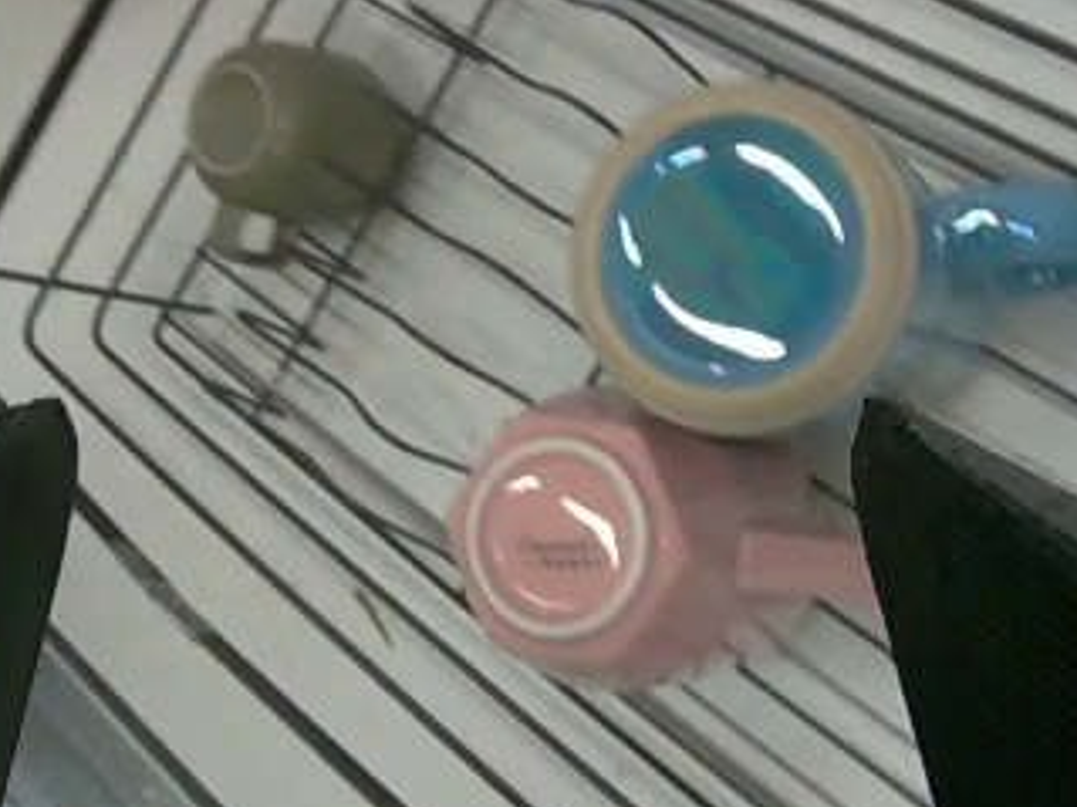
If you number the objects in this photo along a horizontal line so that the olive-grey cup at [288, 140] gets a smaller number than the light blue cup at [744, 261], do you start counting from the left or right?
left
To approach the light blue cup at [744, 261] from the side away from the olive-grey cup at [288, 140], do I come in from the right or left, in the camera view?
right
